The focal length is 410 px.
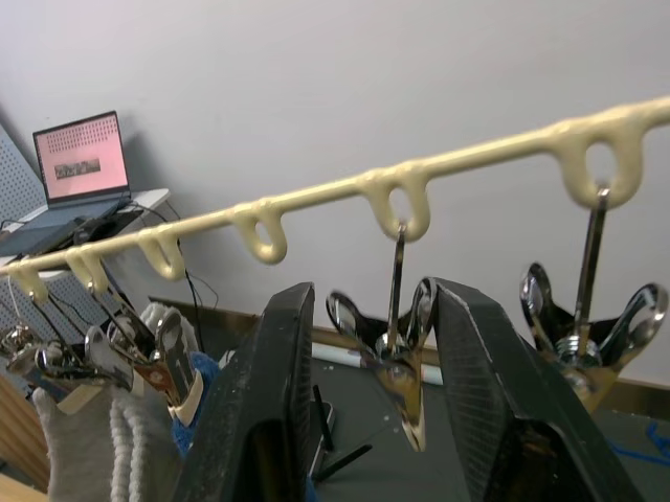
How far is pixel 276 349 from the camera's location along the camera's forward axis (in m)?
0.070

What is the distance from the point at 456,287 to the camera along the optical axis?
9.5 centimetres

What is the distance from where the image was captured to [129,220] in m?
0.971

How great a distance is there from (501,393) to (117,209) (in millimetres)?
1176

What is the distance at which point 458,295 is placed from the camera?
88 mm

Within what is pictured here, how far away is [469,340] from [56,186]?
1.421 m

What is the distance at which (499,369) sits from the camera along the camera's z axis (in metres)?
0.065

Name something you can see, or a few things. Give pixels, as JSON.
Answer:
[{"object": "free metal clip", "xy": [399, 366]}]

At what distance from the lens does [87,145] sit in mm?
1122

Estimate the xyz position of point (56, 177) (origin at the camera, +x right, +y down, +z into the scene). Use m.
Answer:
(-0.820, -0.212, 1.189)

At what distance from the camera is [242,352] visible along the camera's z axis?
72 millimetres

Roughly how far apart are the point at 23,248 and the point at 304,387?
1.178 meters

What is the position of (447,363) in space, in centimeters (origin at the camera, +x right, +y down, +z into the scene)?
(2.5, 2.5, 9.1)

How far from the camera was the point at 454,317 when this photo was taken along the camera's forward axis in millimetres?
86
